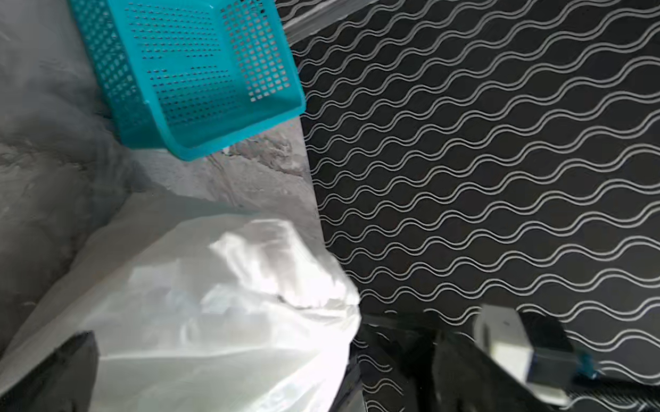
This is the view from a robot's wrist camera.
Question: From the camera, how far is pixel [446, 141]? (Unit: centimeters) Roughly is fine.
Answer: 75 cm

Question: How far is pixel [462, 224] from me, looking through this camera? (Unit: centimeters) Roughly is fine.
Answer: 74 cm

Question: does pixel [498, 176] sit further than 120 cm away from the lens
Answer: No

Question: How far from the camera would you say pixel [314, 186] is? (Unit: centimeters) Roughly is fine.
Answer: 87 cm

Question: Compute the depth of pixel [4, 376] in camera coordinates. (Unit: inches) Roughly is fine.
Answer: 7 in

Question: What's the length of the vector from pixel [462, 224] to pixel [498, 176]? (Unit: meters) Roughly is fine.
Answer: 0.11 m

